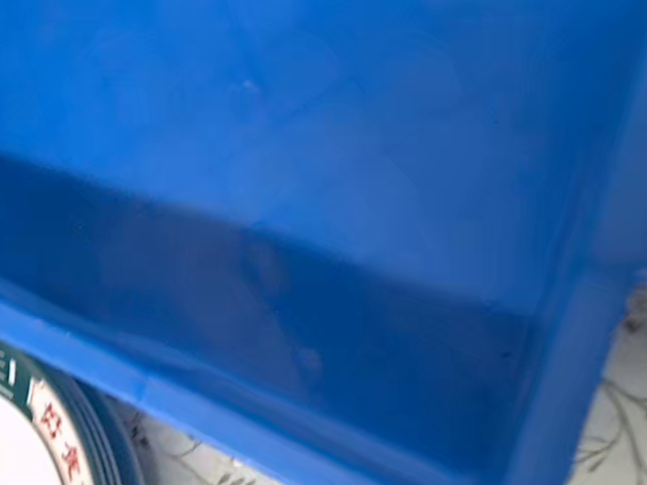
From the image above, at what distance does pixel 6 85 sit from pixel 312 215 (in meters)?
0.196

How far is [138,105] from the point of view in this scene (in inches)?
12.97

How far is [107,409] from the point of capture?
0.279 meters

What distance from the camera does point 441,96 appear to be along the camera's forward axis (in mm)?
299

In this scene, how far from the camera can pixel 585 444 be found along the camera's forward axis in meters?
0.261

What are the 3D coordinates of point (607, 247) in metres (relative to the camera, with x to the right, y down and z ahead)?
(0.062, 0.002, 0.181)

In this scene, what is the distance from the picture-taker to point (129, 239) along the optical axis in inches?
12.28

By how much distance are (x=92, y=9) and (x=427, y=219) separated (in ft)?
0.684

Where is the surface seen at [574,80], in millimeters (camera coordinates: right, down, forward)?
(87, -56, 289)

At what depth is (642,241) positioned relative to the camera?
0.181 metres

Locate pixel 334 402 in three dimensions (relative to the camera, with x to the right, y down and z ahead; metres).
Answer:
(0.001, 0.059, 0.275)

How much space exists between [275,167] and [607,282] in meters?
0.157

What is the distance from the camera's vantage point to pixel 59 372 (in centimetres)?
26.3

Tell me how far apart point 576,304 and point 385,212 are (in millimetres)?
119

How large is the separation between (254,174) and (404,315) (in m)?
0.087

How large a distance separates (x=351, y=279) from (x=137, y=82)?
0.146m

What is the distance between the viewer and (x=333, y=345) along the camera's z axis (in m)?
0.280

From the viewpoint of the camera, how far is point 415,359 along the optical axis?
27.3cm
